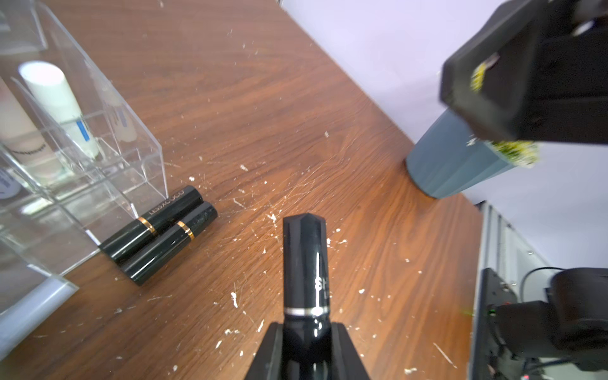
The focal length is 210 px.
### The glossy black lipstick at (x=304, y=263) is how far from the camera?
a. 85 millimeters
b. 24 millimeters
c. 45 millimeters
a. 85 millimeters

### Need the camera-distance difference: the surface at (x=485, y=227) minus the surface at (x=501, y=291).
a. 49 millimeters
b. 104 millimeters
b. 104 millimeters

### What is the depth value of the surface at (x=458, y=229)?
a. 125 millimeters
b. 226 millimeters
c. 741 millimeters
d. 409 millimeters
d. 409 millimeters

### Is the surface at (x=498, y=216) more remote from the camera than the surface at (x=118, y=57)?
a. No
b. Yes
b. Yes

